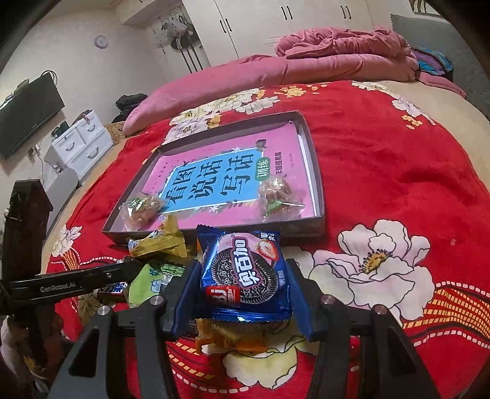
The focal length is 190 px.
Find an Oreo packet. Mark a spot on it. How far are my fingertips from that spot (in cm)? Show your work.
Where the fingertips would meet: pixel (244, 267), depth ≈ 12.9 cm
Oreo packet: pixel (244, 277), depth ≈ 10.5 cm
Forward = object depth - fingertip depth = 10.5 - 12.9 = -2.4 cm
Right of the fingertips ≈ 0.0 cm
Down from the fingertips ≈ 0.0 cm
Distance = √(forward² + right² + down²) = √((-2.4)² + 0.0² + 0.0²) = 2.4 cm
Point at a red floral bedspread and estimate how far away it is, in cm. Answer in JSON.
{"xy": [404, 243], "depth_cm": 10.8}
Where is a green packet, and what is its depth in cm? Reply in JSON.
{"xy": [155, 275], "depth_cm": 16.3}
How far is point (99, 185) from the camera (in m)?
0.434
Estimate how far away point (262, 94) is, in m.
0.419
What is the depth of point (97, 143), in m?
1.161
